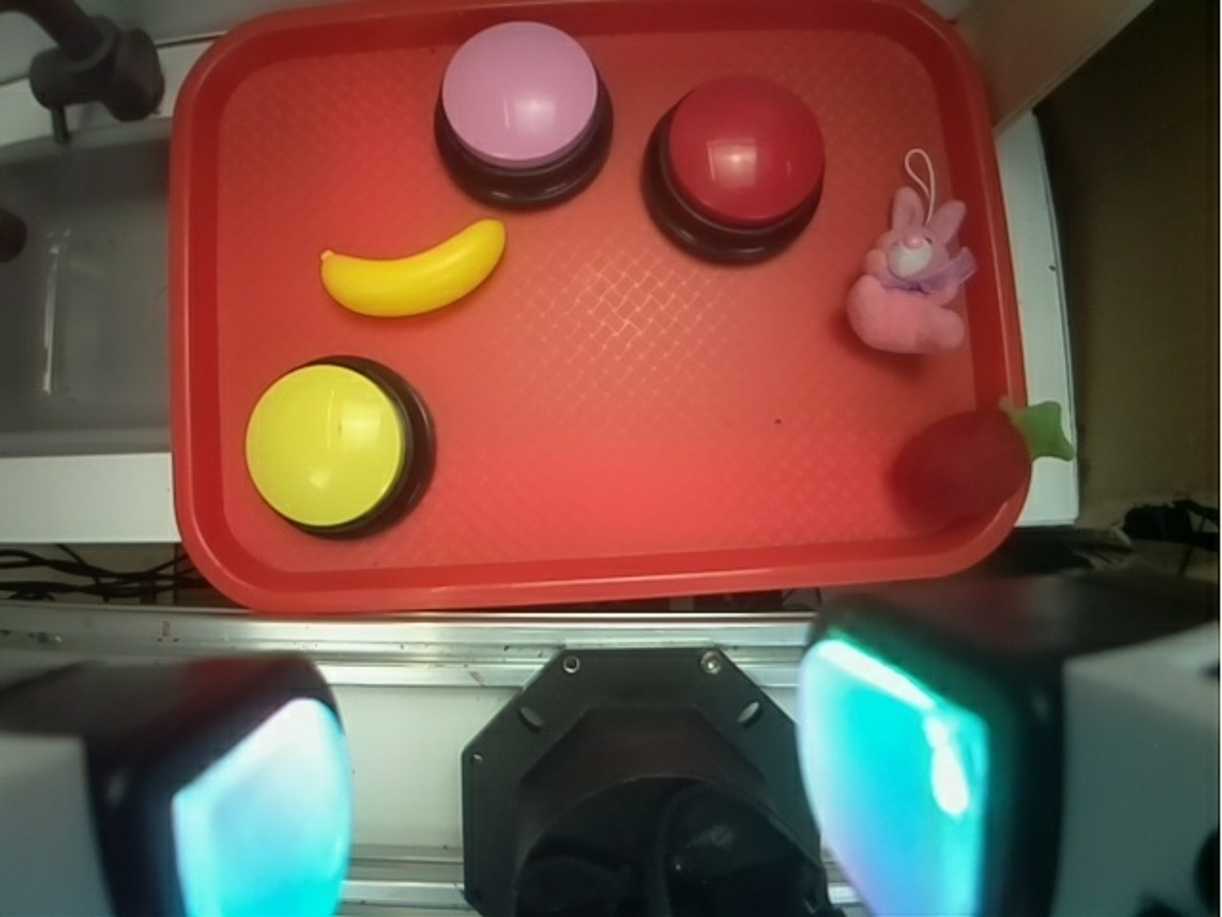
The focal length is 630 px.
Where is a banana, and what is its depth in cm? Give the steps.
Pixel: (417, 270)
Opposite edges: (328, 292), (500, 258)
Apparent size = √((500 - 328)² + (292 - 258)²) = 175 px
True size ≈ 8.1 cm
Distance = focal length · true size / apparent size = 630 · 8.1 / 175 = 29.2 cm
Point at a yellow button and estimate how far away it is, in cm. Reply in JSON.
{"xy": [329, 446], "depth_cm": 27.0}
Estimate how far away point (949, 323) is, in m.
0.286
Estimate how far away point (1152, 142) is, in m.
0.253
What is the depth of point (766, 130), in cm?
27.7
